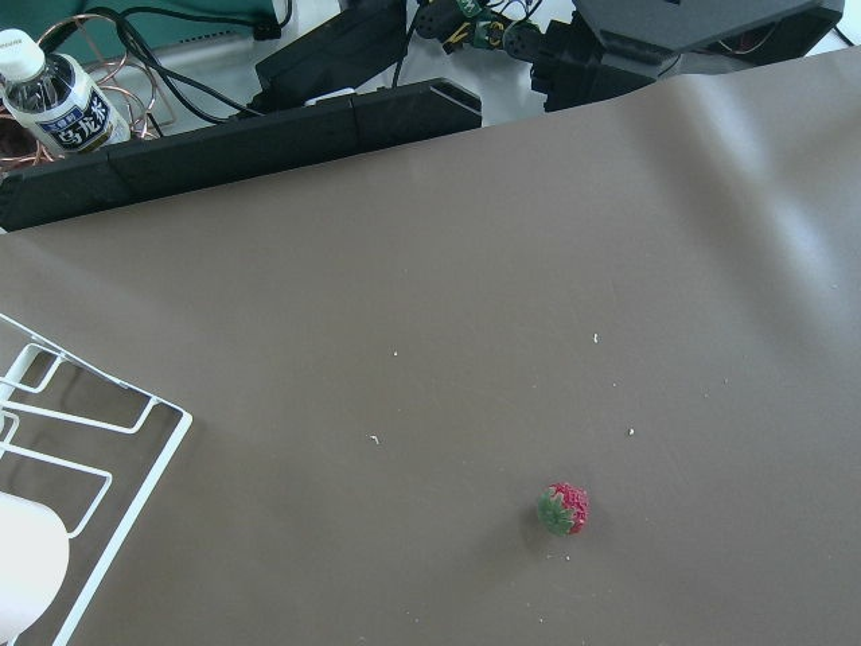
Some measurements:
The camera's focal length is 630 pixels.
distance camera the strawberry
Reply in plain English. Answer: 38.8 cm from the camera.
The strawberry width? Reply in plain English. Answer: The strawberry: about 3.1 cm.
